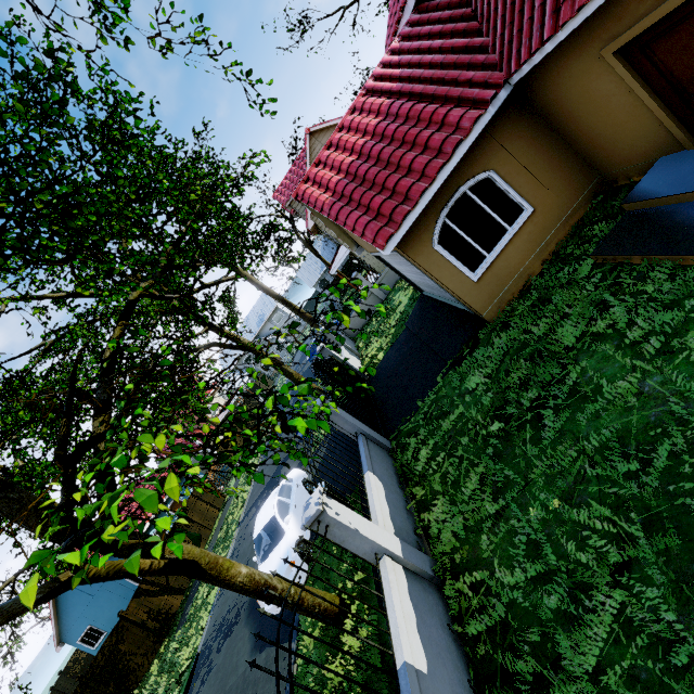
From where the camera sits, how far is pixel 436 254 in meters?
7.93

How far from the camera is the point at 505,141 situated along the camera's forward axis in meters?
7.41

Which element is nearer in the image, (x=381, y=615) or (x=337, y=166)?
(x=381, y=615)

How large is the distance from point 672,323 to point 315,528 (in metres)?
5.58

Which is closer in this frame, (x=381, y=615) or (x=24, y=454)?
(x=381, y=615)

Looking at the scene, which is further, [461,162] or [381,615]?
[461,162]

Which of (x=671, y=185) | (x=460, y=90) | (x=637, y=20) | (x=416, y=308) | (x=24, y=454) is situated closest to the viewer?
(x=637, y=20)

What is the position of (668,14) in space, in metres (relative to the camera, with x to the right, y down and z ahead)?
(4.14, -4.28, 4.46)

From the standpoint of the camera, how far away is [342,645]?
6.40 metres

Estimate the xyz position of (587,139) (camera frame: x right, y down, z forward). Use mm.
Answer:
(4864, -4205, 7027)

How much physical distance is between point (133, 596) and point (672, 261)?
2405 cm

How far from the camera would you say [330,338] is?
17.4m

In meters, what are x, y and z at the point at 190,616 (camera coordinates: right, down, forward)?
(-7.12, 12.24, 15.76)

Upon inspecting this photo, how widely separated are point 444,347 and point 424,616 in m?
6.51

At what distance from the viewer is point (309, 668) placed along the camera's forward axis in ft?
22.9

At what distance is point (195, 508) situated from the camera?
24.1 m

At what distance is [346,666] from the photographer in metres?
5.95

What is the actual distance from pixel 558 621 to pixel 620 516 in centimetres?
140

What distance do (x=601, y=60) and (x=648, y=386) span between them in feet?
16.8

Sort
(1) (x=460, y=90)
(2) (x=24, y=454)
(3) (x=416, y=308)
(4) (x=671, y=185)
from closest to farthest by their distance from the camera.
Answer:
1. (4) (x=671, y=185)
2. (1) (x=460, y=90)
3. (2) (x=24, y=454)
4. (3) (x=416, y=308)

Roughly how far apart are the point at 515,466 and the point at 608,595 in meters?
2.03

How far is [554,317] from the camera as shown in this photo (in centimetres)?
656

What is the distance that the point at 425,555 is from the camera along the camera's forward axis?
18.6ft
